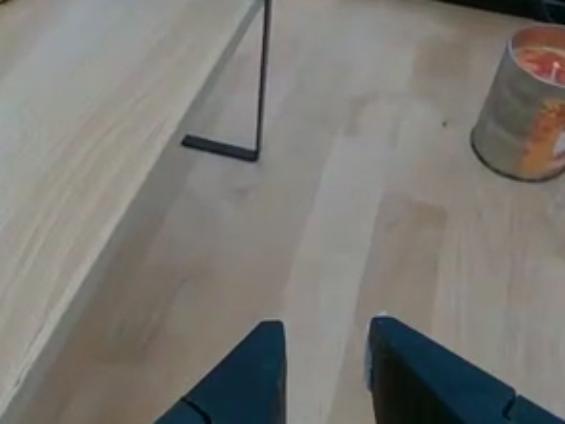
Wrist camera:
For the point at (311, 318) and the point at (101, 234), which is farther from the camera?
the point at (311, 318)
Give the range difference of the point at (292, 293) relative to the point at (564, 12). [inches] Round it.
approximately -9 in
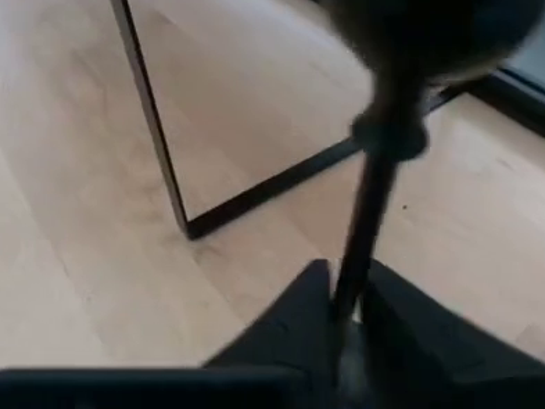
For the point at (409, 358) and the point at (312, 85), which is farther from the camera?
the point at (312, 85)
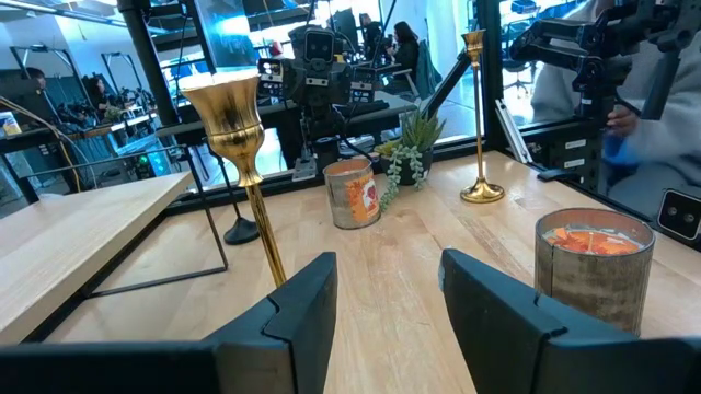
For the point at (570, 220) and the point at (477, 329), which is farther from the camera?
the point at (570, 220)
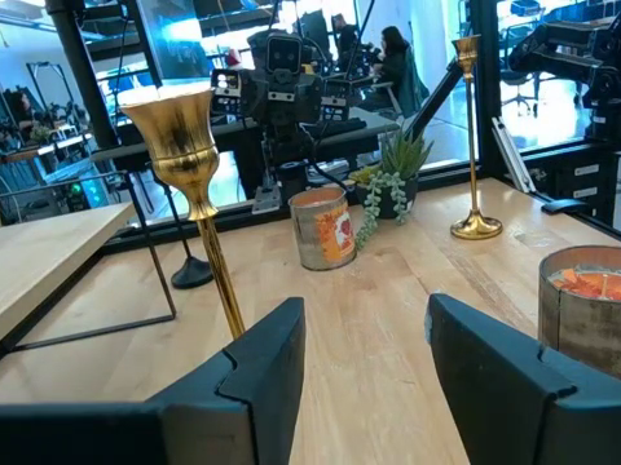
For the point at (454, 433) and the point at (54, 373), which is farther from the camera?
the point at (54, 373)
